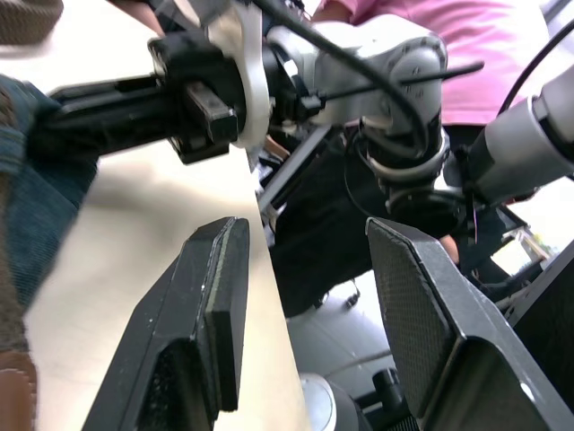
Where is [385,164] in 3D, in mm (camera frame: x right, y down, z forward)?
(81, -41, 289)

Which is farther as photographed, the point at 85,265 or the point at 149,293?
the point at 85,265

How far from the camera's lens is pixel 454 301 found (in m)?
0.061

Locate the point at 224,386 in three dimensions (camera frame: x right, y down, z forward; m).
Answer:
(-0.012, 0.032, 0.067)

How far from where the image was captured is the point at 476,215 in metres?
0.333

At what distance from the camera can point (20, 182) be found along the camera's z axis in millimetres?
163

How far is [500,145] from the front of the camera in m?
0.270

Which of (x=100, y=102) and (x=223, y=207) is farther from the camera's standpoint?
(x=223, y=207)

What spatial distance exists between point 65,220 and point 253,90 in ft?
0.379

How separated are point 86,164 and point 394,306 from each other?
0.615 feet

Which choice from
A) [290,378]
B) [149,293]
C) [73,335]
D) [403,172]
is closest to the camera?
[149,293]

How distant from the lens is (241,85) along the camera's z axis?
18.4 cm

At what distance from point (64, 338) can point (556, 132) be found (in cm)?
30.6

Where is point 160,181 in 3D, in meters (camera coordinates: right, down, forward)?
(-0.092, -0.024, 0.259)

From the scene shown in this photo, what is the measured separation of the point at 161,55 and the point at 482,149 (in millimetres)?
254

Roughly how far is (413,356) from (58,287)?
0.153 meters

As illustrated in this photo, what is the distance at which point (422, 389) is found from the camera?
67 millimetres

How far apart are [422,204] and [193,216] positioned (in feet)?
0.633

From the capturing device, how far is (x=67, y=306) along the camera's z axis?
0.501 ft

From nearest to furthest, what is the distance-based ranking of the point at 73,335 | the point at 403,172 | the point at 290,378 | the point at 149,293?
the point at 149,293 → the point at 73,335 → the point at 290,378 → the point at 403,172

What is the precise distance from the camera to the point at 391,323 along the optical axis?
0.275 feet

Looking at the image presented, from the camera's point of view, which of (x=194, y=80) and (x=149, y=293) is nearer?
(x=149, y=293)

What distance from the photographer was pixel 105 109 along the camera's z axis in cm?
17.5
